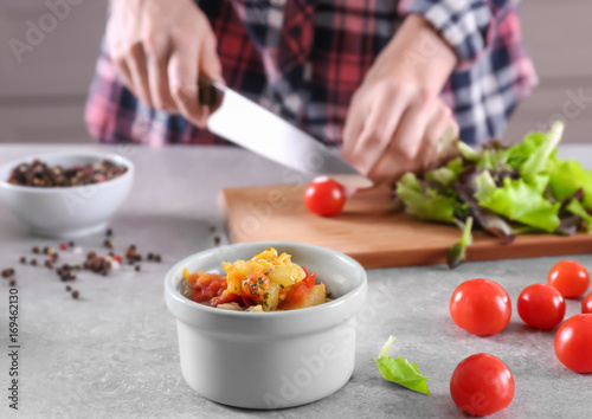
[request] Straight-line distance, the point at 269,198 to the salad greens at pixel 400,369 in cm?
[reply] 30.8 centimetres
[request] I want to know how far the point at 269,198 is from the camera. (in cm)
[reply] 83.3 centimetres
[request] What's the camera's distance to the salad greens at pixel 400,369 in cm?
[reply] 54.7 centimetres
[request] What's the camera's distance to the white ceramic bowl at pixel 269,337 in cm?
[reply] 51.7 centimetres
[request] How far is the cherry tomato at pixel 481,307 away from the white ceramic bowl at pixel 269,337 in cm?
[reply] 13.6 centimetres
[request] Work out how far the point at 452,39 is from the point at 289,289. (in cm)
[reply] 37.1 centimetres
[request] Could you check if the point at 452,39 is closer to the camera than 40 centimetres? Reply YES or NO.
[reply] NO
